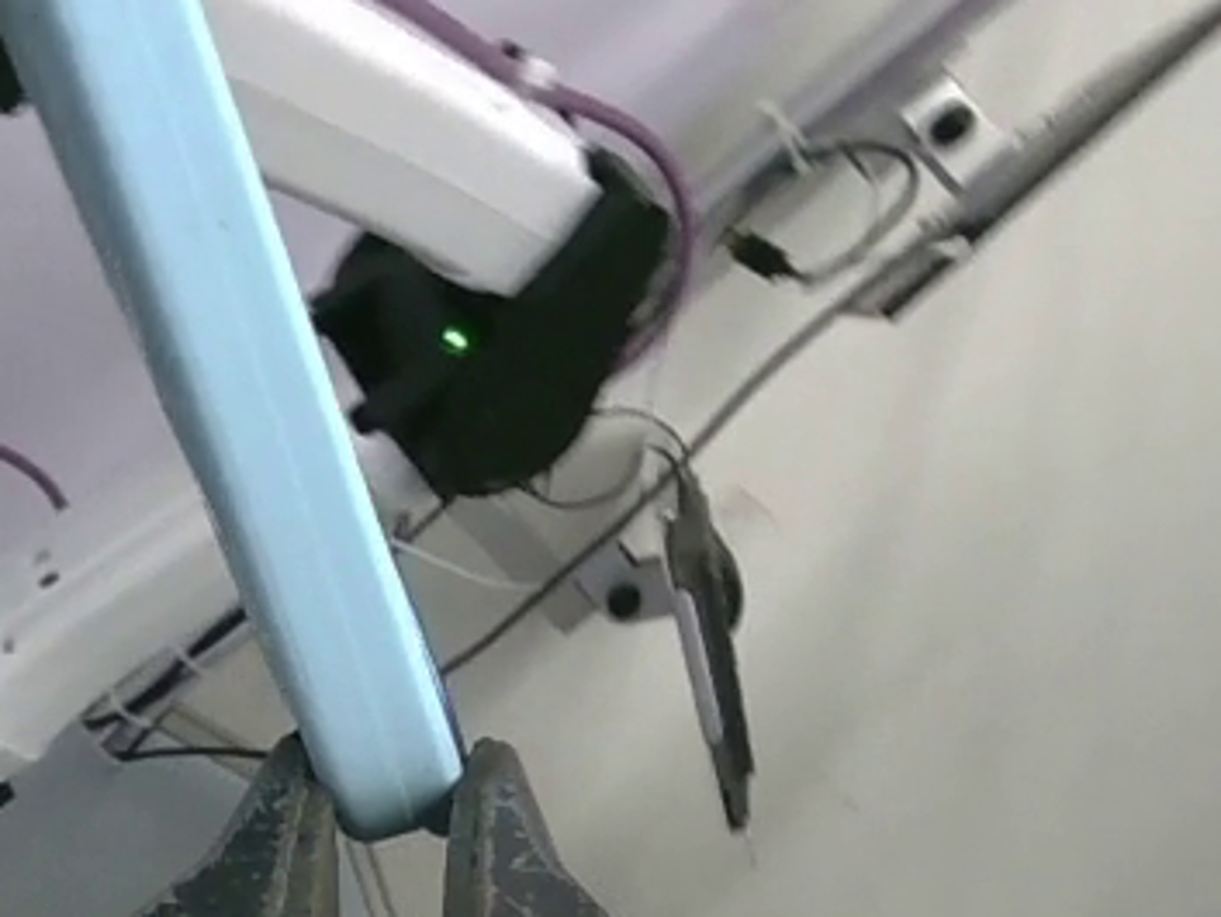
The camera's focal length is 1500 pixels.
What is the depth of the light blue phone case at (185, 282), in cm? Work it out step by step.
Physical size ~ 1.3 cm
Endpoints: (125, 304), (281, 249)
Size in the image = sqrt((281 - 125)**2 + (304 - 249)**2) = 165 px
Depth = focal length * physical size / size in the image = 1500 * 1.3 / 165 = 11.8 cm
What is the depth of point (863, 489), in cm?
131.5
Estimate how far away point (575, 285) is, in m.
0.47
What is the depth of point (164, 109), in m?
0.12
